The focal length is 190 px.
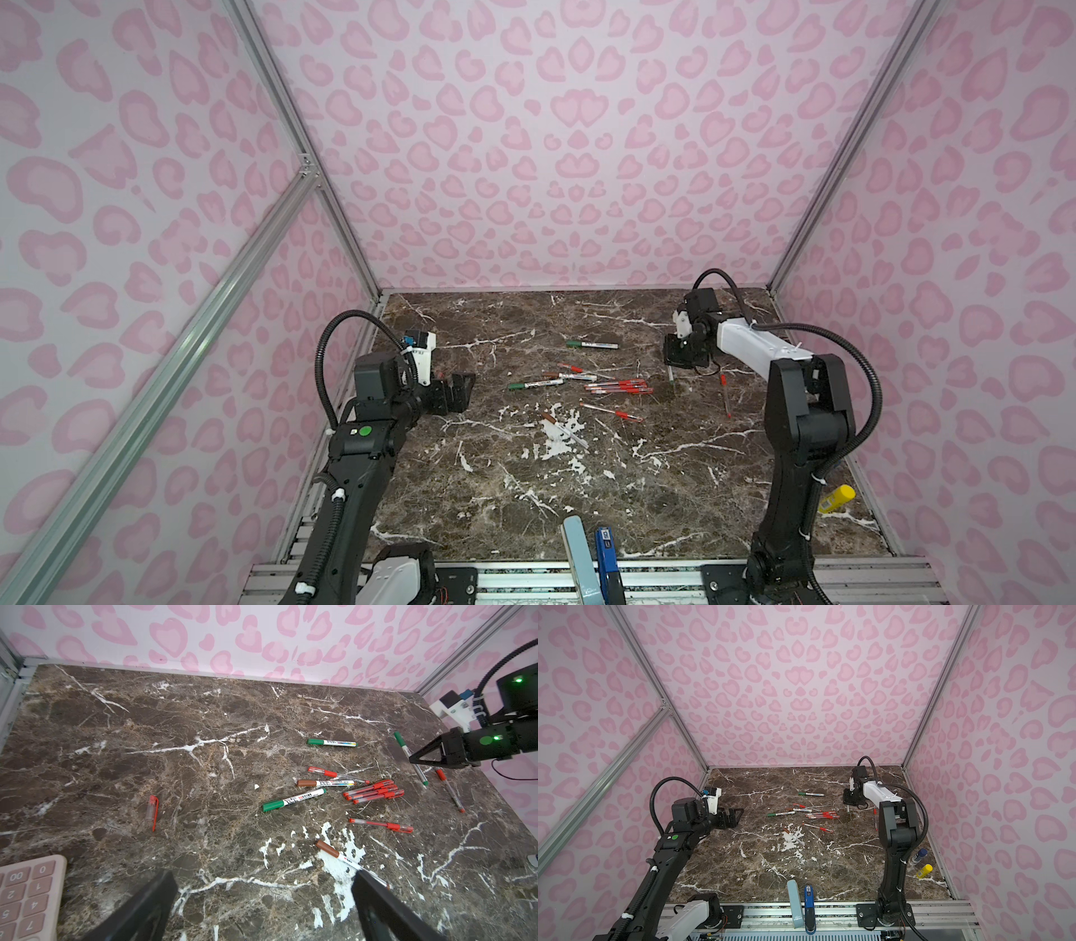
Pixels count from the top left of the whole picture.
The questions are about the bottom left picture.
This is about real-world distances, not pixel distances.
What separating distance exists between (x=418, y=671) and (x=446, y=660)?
0.091m

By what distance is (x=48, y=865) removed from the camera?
218mm

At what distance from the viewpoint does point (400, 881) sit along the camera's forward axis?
0.342 meters

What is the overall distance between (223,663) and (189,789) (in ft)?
1.088

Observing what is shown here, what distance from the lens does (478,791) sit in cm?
52.9

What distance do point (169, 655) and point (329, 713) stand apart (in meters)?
0.422

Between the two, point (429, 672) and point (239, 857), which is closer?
point (239, 857)

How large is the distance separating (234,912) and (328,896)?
14.7cm

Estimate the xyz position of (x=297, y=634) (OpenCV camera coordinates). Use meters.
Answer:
(0.089, -0.324, 0.470)

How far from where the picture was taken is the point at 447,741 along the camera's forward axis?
374 millimetres

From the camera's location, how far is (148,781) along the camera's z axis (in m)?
0.307

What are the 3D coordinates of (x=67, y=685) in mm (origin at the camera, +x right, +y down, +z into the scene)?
(-361, -151, 350)

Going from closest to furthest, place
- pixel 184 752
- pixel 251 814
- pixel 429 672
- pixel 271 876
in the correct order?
pixel 271 876 → pixel 251 814 → pixel 184 752 → pixel 429 672

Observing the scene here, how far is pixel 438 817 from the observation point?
17.38 inches

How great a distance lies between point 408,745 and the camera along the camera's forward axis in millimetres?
545

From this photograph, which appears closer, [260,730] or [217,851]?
[217,851]

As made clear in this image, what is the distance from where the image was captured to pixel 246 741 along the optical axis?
1.307 feet
